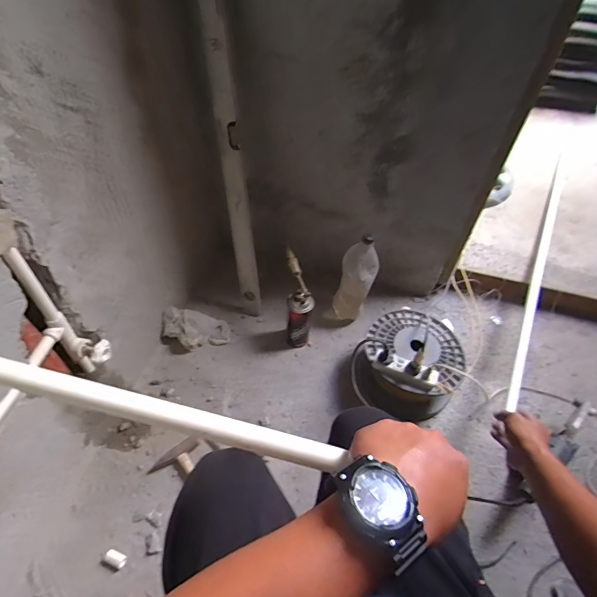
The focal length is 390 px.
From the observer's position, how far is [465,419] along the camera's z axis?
3.237ft

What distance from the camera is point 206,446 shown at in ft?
3.016

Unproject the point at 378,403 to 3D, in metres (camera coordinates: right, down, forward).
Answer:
(0.204, 0.267, 0.992)

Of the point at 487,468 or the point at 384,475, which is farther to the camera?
the point at 487,468

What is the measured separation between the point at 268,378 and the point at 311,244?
1.523 feet

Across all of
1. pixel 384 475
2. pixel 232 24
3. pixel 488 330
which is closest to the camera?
pixel 384 475

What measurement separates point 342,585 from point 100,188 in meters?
0.743

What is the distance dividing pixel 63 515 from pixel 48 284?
49.2cm

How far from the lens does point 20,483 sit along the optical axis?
2.312 feet

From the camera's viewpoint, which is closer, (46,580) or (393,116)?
(46,580)

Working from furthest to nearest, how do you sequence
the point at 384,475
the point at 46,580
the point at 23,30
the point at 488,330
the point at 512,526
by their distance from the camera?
the point at 488,330
the point at 512,526
the point at 46,580
the point at 23,30
the point at 384,475

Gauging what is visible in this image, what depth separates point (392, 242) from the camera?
1.171 m

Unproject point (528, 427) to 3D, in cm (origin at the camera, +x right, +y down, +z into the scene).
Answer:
(39.3, 22.1, 66.7)

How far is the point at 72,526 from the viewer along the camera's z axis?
807 millimetres

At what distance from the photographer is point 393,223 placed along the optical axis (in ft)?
3.694

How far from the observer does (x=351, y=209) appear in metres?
1.146

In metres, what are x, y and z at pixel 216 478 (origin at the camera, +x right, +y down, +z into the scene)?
(-0.100, 0.221, 0.477)

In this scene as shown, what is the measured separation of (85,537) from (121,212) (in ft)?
2.190

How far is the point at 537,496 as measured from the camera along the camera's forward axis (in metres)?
0.570

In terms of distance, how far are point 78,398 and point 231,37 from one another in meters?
0.964

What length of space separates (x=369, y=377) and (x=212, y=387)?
0.411m

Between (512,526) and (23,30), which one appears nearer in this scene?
(23,30)

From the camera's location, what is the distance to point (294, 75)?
95.7 centimetres
